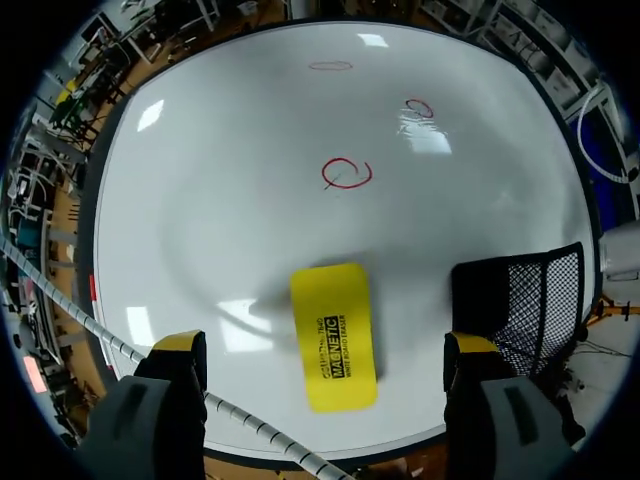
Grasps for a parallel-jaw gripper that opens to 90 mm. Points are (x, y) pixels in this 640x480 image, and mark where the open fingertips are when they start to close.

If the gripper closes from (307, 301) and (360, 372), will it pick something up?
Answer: No

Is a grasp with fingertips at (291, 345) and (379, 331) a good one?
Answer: Yes

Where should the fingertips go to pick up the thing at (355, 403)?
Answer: [[287, 343], [382, 333]]

